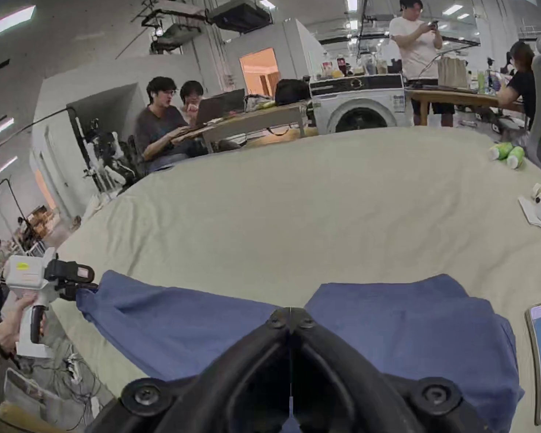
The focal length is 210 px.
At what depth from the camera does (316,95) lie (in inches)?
44.66

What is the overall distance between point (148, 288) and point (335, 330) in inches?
12.14

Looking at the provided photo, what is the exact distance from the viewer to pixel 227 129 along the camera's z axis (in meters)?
1.334

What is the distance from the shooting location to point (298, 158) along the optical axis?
2.279 feet

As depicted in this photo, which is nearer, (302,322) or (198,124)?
(302,322)

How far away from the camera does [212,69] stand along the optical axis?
492.8cm

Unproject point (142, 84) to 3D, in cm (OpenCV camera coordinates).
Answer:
(-314.9, -312.7, 375.5)

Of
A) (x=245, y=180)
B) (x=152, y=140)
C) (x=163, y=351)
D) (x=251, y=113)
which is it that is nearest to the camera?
(x=163, y=351)

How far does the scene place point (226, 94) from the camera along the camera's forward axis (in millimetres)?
1404

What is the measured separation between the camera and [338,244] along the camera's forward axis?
0.974 feet

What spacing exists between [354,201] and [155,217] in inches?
21.66

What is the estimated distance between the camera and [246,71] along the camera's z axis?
5.270m

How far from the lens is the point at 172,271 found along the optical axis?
34.6 centimetres

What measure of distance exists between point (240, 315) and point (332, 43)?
8663mm

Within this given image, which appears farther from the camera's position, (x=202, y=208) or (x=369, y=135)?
(x=369, y=135)

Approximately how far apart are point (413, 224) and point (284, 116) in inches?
43.99

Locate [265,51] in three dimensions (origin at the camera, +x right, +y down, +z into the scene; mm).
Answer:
(-261, -4729, 4786)

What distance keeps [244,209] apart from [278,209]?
0.084m

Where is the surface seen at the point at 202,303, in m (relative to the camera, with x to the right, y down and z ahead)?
(-0.093, 0.117, 0.258)

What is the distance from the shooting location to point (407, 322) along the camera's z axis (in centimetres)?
16.2

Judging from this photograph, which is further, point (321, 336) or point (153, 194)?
point (153, 194)

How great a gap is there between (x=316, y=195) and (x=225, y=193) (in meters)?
0.270

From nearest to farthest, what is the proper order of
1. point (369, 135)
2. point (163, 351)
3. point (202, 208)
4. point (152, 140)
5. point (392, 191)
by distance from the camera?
point (163, 351) < point (392, 191) < point (202, 208) < point (369, 135) < point (152, 140)
